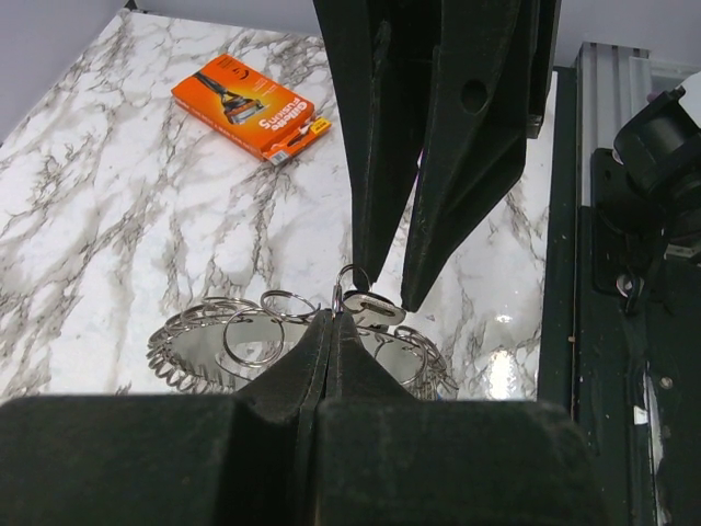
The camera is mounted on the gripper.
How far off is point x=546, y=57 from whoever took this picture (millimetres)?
151 mm
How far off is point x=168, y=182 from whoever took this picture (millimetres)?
530 mm
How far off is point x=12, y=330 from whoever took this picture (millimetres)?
441 mm
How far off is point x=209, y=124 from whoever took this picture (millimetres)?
562 mm
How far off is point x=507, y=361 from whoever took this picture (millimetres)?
412 mm
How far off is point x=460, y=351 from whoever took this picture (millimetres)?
418 mm
